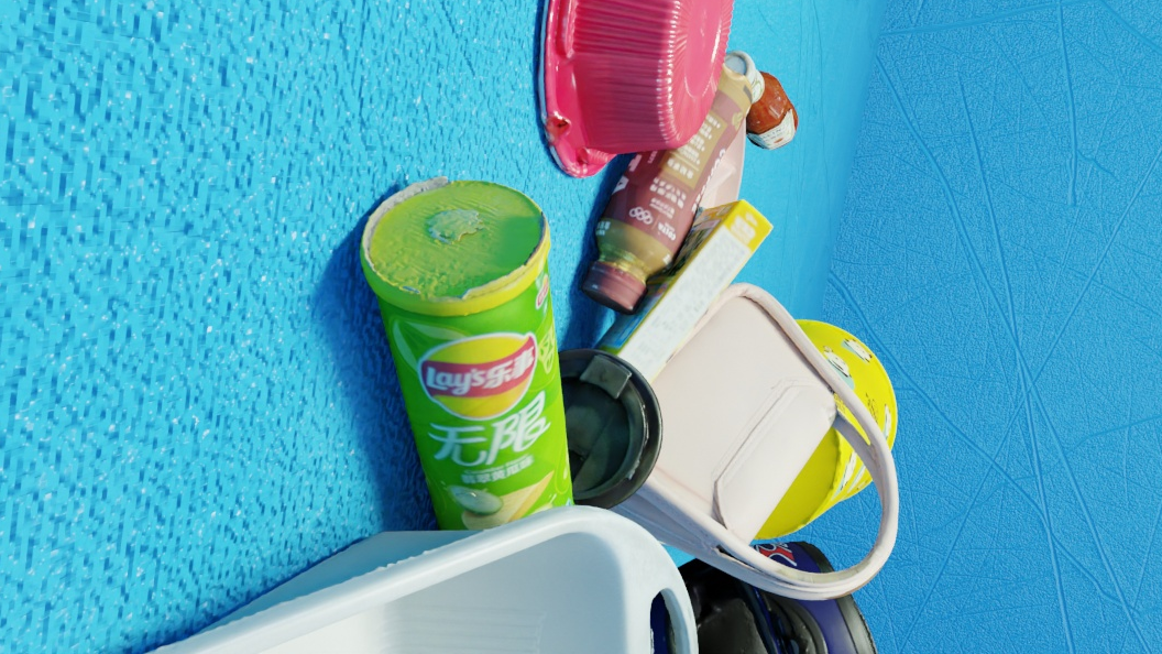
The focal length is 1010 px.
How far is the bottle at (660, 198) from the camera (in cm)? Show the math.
Opposite edges: (741, 53), (609, 308)
Physical span: about 19.0 cm
Apparent span = sqrt((741 - 609)^2 + (308 - 53)^2) = 287 px
Distance from the camera = focal length * physical span / apparent span = 1010 * 19.0 / 287 = 66.9 cm
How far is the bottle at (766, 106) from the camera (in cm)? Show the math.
Opposite edges: (744, 51), (775, 149)
Physical span: about 9.6 cm
Apparent span = sqrt((775 - 744)^2 + (149 - 51)^2) = 103 px
Distance from the camera = focal length * physical span / apparent span = 1010 * 9.6 / 103 = 94.1 cm
